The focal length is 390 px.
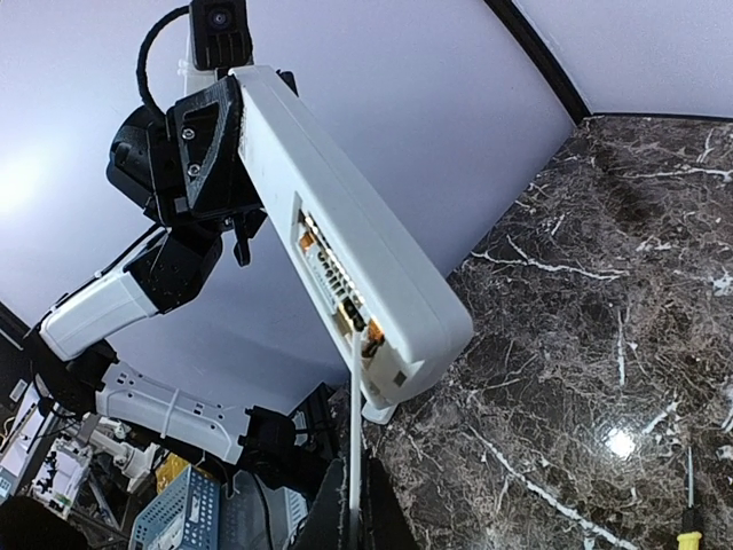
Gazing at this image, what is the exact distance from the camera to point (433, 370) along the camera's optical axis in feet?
0.280

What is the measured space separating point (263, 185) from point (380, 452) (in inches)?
17.29

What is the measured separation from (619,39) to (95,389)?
2.794 feet

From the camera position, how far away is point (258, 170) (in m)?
0.140

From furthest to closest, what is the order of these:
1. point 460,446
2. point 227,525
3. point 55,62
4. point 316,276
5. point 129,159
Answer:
1. point 227,525
2. point 55,62
3. point 460,446
4. point 129,159
5. point 316,276

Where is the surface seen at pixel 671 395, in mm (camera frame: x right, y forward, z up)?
(267, 247, -101)

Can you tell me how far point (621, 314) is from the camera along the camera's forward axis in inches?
13.35

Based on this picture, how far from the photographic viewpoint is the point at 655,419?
247 mm

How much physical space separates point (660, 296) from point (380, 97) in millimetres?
477

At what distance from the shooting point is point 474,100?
603mm

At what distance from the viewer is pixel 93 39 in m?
0.438

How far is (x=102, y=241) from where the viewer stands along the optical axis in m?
0.539

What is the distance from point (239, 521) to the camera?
1.928 ft

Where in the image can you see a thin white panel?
(356, 435)

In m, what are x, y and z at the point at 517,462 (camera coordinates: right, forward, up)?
(0.156, 0.329, -0.180)

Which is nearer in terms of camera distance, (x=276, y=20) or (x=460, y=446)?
(x=460, y=446)

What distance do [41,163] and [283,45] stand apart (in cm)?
43.3

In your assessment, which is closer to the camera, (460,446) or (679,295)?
(679,295)
